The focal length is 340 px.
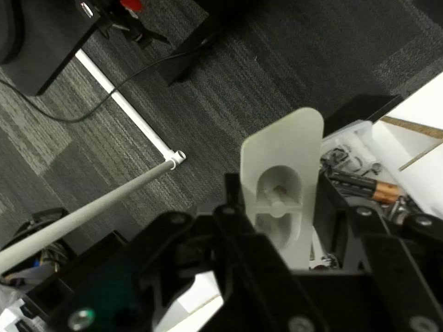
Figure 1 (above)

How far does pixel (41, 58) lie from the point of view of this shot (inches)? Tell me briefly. 18.9 inches.
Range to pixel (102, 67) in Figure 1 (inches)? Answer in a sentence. I'd estimate 49.3 inches.
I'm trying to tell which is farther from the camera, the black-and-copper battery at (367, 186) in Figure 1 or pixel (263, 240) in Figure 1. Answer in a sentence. The black-and-copper battery at (367, 186) in Figure 1 is further away.
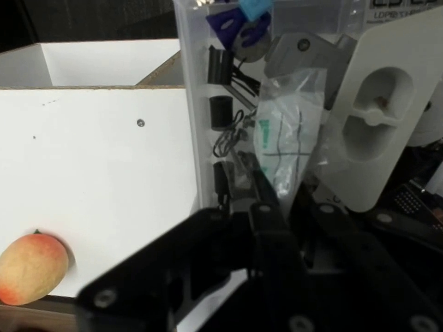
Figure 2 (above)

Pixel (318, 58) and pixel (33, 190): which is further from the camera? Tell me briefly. pixel (33, 190)
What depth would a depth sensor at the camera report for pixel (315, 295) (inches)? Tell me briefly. Estimated at 3.0 inches.
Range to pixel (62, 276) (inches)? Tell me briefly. Maybe 15.9 inches.
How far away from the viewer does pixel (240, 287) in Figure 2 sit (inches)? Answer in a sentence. I'd say 3.6 inches.
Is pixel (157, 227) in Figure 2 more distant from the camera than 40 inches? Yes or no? no
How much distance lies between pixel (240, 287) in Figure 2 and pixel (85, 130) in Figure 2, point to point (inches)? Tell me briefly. Best guess: 11.3 inches.
